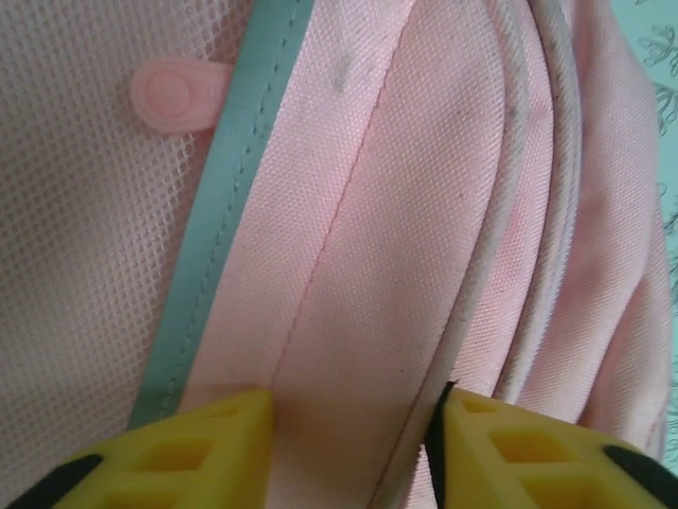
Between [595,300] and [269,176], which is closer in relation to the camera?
[269,176]

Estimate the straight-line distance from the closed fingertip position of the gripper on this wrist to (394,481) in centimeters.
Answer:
2.1

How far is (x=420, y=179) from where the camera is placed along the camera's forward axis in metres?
0.089

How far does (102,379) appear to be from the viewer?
0.087 m

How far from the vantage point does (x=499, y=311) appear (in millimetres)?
102

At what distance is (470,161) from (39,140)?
0.085 m

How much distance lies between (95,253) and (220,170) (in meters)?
0.031

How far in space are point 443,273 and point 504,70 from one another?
0.044 m

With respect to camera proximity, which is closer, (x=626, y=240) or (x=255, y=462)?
(x=255, y=462)

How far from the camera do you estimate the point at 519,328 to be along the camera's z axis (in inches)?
4.14

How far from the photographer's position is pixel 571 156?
9.9 centimetres

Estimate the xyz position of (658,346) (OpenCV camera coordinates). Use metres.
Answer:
(0.098, 0.028, 0.127)

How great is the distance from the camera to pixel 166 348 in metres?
0.087

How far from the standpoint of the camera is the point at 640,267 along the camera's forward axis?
12.4cm

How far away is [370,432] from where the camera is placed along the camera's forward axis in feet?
0.309

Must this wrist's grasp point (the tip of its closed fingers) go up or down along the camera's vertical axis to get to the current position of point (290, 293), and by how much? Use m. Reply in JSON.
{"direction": "up", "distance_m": 0.026}

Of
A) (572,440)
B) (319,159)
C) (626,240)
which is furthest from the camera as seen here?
(626,240)

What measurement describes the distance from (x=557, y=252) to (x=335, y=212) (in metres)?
0.057

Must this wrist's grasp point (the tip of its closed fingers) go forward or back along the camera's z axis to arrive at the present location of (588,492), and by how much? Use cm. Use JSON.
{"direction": "back", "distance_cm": 3.6}

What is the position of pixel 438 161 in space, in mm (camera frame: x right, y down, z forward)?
(20, -20, 88)

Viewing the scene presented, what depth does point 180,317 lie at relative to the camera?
8.7 cm

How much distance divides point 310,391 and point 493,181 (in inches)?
2.42

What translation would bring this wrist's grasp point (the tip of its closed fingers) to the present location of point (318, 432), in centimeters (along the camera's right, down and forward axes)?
(-0.7, 0.7, 0.2)

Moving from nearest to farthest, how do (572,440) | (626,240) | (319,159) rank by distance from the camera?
(572,440), (319,159), (626,240)

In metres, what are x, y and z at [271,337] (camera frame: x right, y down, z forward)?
(-0.016, 0.018, 0.092)

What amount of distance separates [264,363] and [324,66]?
0.210ft

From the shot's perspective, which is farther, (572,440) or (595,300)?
(595,300)
